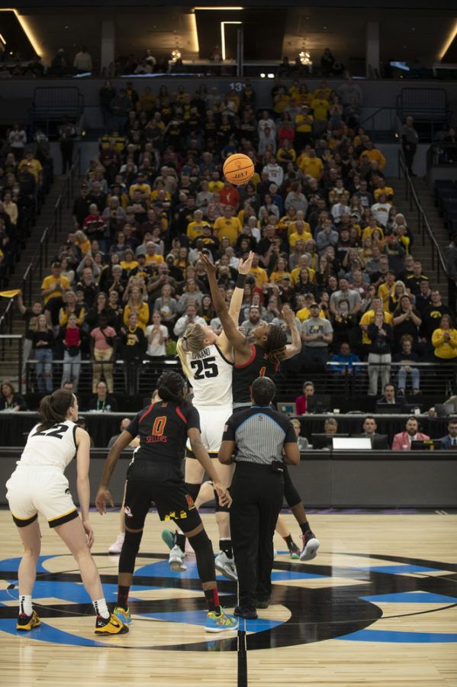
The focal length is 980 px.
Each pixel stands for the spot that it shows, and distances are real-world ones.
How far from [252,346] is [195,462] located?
1217mm

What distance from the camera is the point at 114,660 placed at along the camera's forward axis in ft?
20.6

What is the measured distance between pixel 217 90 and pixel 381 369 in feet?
41.2

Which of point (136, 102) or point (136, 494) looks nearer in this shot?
point (136, 494)

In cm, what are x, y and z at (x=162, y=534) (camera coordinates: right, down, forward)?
(-58, 168, 860)

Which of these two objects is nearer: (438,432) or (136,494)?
(136,494)

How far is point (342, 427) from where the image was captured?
1527cm

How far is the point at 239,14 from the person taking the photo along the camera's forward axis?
3086 centimetres

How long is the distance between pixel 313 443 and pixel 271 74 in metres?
20.1

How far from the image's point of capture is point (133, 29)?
32.2 m

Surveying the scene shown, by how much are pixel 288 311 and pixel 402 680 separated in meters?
3.31

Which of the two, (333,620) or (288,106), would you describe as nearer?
(333,620)

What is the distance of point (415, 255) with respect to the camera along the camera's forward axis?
74.5 feet

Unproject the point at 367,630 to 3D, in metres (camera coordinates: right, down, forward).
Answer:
(0.99, 2.05, 6.99)

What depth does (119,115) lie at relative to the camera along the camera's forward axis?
26703 millimetres

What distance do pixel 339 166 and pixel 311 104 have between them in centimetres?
357

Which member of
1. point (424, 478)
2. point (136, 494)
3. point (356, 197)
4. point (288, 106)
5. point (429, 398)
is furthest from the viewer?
point (288, 106)

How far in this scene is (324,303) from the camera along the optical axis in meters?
17.8

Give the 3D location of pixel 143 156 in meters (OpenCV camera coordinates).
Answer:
(-2.03, -4.49, 23.52)

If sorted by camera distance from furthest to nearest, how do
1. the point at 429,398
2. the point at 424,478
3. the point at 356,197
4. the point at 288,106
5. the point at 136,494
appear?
the point at 288,106
the point at 356,197
the point at 429,398
the point at 424,478
the point at 136,494

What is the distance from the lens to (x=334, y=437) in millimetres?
13914

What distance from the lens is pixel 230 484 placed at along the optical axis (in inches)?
303

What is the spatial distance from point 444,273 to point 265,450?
600 inches
